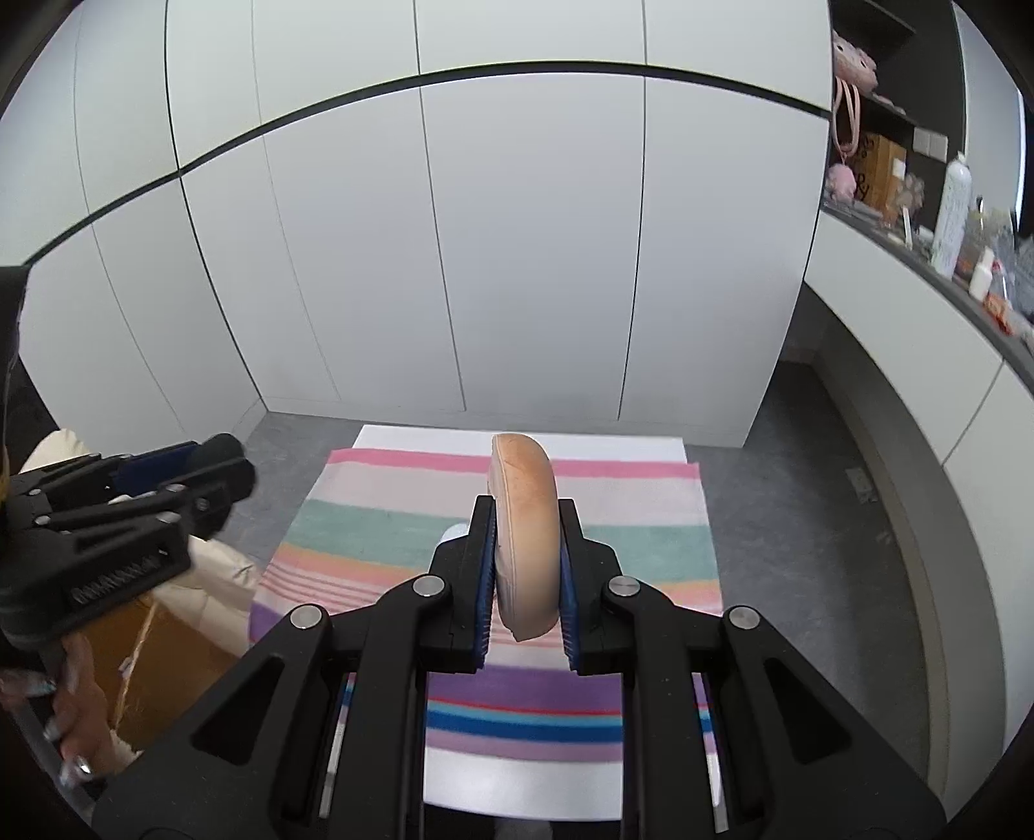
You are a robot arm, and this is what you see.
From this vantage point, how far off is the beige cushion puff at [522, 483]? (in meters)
0.101 meters

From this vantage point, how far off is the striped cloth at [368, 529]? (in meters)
0.510 meters

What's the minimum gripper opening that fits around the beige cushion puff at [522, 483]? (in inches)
0.6 inches

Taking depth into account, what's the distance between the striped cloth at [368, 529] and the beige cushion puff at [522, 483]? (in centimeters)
48.5 centimeters

